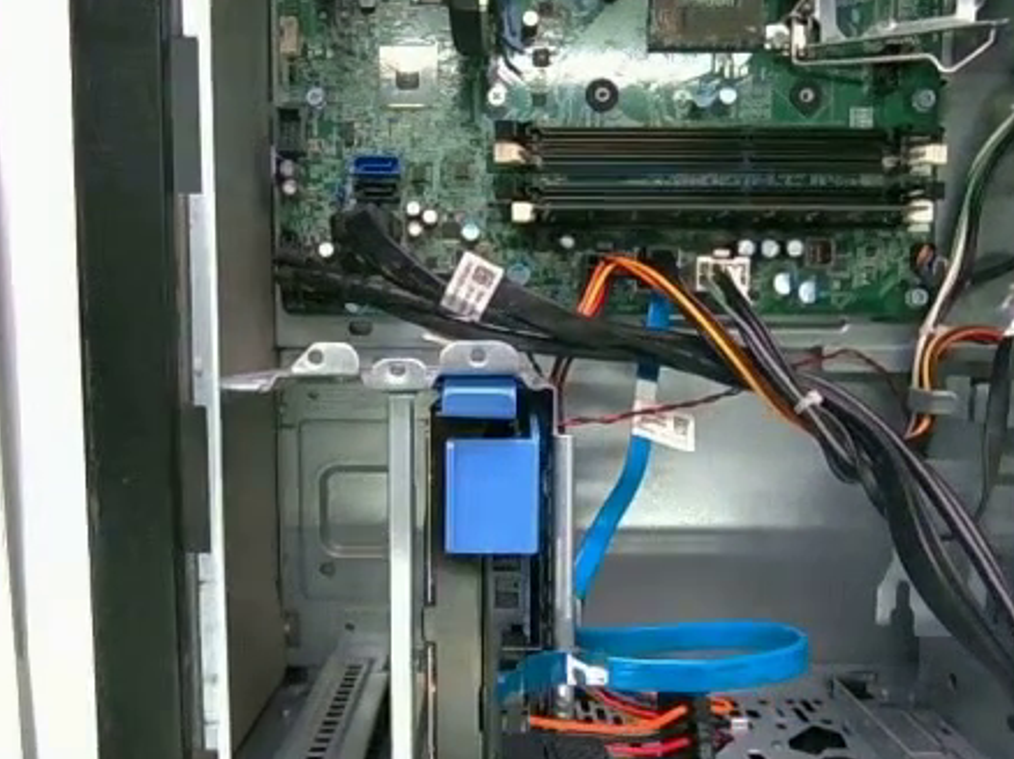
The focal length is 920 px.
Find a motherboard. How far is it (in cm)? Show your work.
Location: (535, 61)
Endpoints: (276, 89), (943, 89)
Apparent size = 943 - 276 = 667 px
Actual size ≈ 24.5 cm
Depth = focal length * actual size / apparent size = 920 * 24.5 / 667 = 33.8 cm
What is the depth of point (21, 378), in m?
0.365
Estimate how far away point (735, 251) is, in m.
0.335
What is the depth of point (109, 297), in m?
0.187
